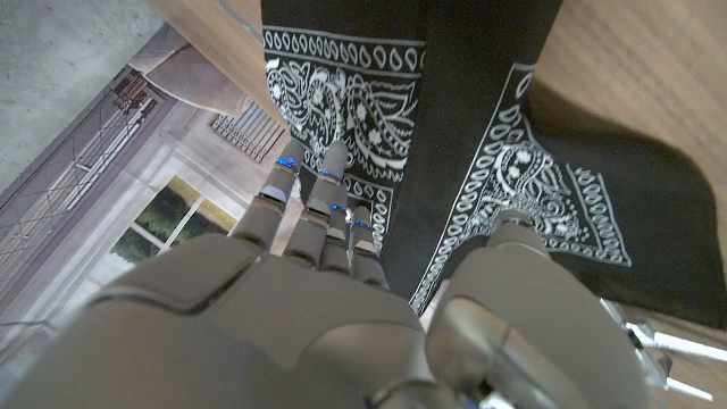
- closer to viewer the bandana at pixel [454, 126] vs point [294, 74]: the bandana at pixel [454, 126]
